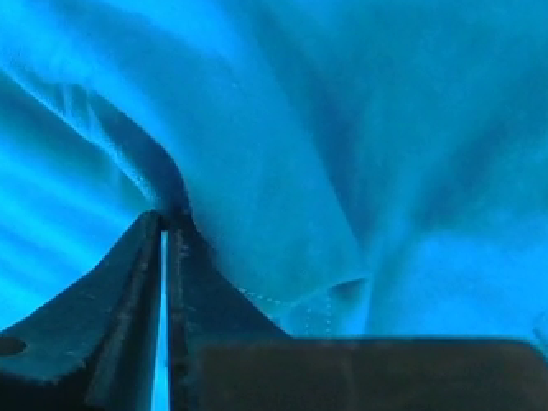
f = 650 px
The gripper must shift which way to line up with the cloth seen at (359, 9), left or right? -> Right.
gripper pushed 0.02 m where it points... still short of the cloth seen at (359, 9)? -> Yes.
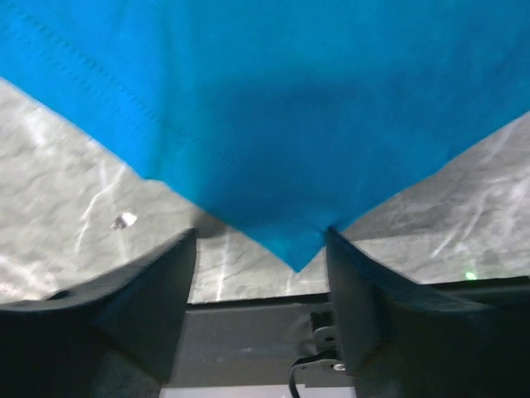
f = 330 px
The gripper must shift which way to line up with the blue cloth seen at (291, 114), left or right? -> Right.
